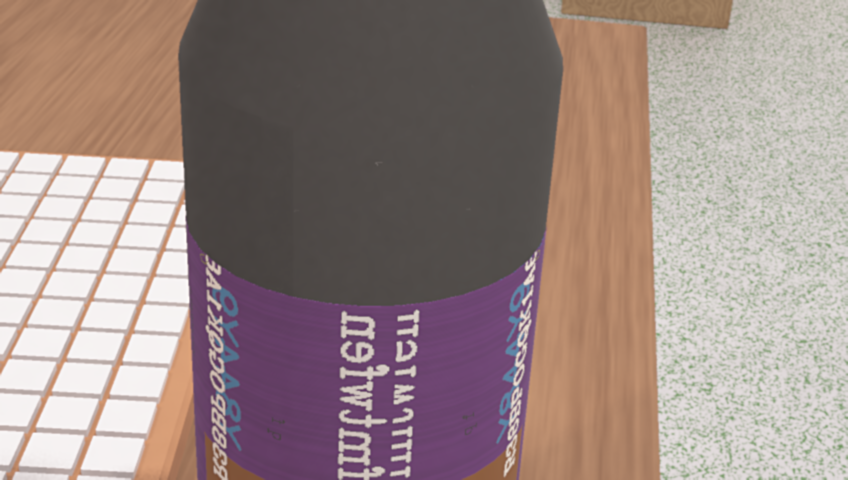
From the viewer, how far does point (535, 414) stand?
470mm

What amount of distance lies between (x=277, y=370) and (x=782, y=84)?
2490mm

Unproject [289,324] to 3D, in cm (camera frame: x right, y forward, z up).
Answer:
(-2.6, 25.5, -1.6)

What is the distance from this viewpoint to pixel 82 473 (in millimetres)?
408

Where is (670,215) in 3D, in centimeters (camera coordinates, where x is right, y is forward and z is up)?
(39.4, 213.3, 3.9)

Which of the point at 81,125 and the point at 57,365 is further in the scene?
the point at 81,125

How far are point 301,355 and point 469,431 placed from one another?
0.135ft

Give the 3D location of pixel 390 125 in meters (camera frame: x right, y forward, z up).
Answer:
(-0.006, 0.233, 0.020)

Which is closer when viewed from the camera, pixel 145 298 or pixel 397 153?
pixel 397 153

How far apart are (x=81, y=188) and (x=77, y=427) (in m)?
0.162

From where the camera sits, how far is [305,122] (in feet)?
0.766

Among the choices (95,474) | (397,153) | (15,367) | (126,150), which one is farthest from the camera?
(126,150)

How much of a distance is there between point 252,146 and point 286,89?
0.53 inches

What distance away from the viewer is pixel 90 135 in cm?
64.2

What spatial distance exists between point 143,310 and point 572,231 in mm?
197

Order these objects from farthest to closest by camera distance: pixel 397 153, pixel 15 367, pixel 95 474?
pixel 15 367
pixel 95 474
pixel 397 153

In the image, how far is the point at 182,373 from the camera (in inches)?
17.99

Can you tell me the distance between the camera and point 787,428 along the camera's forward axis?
1.668 meters

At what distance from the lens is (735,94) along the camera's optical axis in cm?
256.6

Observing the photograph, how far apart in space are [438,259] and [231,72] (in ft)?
0.167

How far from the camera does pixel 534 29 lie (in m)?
0.249

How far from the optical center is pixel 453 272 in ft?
0.826
